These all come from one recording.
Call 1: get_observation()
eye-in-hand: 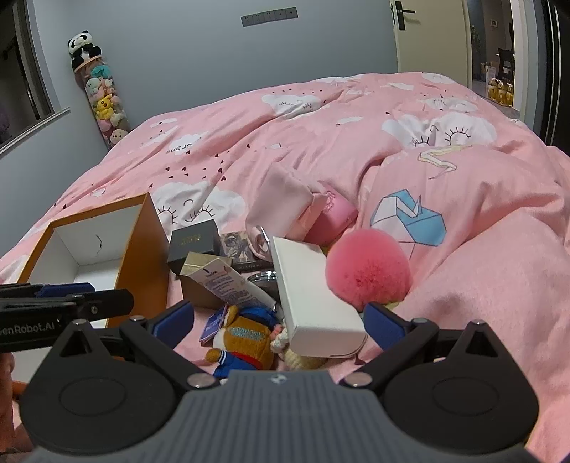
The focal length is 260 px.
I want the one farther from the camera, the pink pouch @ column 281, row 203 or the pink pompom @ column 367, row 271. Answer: The pink pouch is further away.
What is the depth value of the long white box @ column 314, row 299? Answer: 0.210 m from the camera.
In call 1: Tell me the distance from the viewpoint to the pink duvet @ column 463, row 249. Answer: It's about 0.184 m away.
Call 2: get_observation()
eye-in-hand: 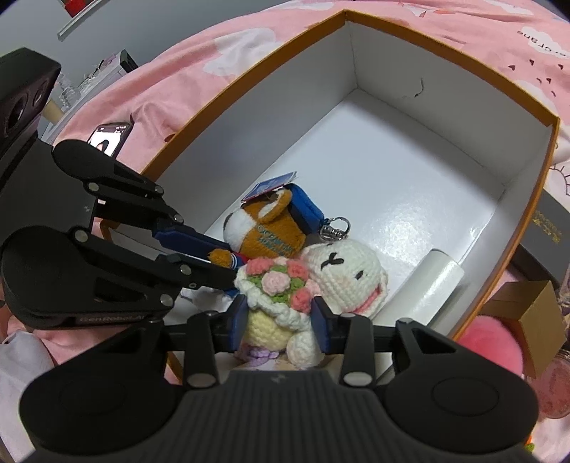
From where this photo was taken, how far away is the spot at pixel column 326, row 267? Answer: It's about 0.179 m away.
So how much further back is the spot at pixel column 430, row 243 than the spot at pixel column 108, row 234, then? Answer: Close to 0.033 m.
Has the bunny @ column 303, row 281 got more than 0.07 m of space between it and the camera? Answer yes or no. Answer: yes
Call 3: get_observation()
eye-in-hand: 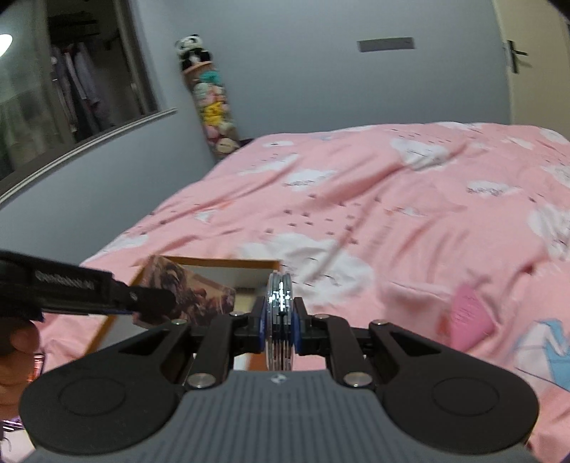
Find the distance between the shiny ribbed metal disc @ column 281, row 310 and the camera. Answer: 0.116 m.
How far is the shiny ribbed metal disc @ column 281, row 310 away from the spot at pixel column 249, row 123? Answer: Straight line: 2.343 m.
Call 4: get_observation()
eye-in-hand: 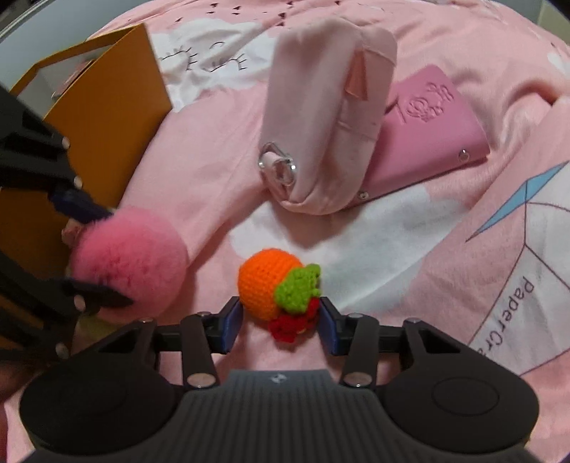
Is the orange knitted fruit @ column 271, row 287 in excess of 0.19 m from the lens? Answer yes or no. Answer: no
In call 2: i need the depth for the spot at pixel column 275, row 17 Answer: Looks like 0.322 m.
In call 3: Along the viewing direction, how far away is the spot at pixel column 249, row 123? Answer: Somewhere near 2.190 m.
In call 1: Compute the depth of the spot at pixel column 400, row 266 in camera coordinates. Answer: Estimated at 0.210 m.
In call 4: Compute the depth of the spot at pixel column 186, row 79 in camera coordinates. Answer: 0.273 m, roughly.
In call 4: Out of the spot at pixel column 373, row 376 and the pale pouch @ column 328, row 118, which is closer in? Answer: That's the spot at pixel column 373, row 376.
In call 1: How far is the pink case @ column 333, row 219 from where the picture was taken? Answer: Depth: 0.339 m.
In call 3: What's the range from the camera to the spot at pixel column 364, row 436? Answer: It's 0.038 m away.
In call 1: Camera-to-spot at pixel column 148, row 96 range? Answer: Close to 1.833 m.
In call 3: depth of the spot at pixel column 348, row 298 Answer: It's 0.404 m away.
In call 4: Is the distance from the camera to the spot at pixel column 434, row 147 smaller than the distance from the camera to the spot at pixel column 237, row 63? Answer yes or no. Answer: yes
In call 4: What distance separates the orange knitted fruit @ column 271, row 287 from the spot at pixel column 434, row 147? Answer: approx 0.120 m
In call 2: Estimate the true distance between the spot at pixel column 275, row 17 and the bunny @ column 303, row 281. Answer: That's roughly 0.419 m.
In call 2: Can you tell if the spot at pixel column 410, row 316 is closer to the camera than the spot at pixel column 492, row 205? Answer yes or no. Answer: yes
